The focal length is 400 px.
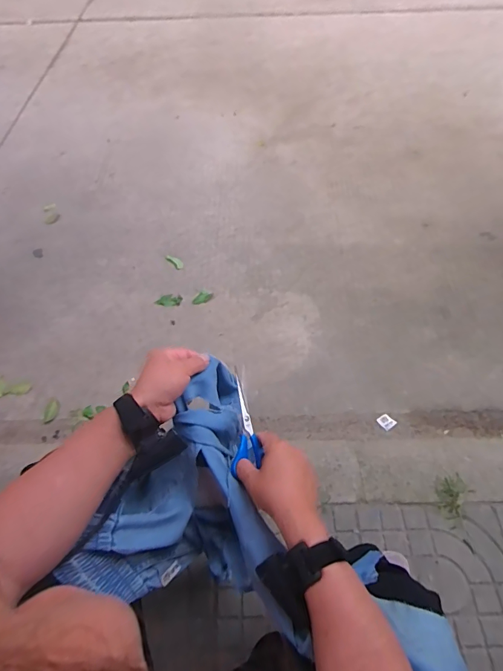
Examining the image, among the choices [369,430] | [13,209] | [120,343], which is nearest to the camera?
[369,430]

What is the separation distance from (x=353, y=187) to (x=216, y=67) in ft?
4.462

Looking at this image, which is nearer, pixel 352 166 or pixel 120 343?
pixel 120 343

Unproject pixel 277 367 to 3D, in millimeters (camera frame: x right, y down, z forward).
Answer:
(76, 95, 1188)

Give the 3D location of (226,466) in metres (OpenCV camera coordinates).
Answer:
(-0.032, 0.165, 0.510)

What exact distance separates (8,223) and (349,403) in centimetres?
141.1

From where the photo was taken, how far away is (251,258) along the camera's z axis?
4.636 feet

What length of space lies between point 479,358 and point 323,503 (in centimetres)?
66.8

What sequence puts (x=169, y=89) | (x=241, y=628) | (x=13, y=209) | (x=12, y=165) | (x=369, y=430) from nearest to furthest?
(x=241, y=628) < (x=369, y=430) < (x=13, y=209) < (x=12, y=165) < (x=169, y=89)

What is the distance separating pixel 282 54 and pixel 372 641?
2.815 m

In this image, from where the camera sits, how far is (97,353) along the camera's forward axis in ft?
4.088

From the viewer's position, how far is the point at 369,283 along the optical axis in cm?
136.4

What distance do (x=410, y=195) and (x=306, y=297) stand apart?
2.092 ft

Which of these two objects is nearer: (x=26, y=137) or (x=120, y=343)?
(x=120, y=343)

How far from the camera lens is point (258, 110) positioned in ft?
6.475

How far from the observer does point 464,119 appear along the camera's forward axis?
181.4cm

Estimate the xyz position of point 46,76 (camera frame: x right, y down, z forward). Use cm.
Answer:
(-114.3, -144.2, 225.0)

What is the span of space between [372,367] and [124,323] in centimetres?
78.6

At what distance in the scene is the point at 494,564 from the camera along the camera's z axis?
2.703ft

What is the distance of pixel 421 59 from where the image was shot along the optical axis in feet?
7.564

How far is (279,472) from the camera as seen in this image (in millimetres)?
450

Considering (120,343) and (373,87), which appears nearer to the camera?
(120,343)

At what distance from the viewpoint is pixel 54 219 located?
5.134 ft
